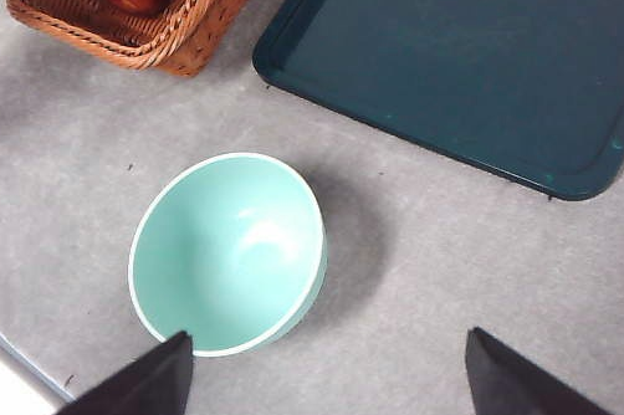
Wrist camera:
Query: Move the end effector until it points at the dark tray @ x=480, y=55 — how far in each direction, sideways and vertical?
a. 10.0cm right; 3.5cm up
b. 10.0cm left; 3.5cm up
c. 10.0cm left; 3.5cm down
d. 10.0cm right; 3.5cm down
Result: a
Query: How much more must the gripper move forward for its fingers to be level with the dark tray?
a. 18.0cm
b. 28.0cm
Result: b
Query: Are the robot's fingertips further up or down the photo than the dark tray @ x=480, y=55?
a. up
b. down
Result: b
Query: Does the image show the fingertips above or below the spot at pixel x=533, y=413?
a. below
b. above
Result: b
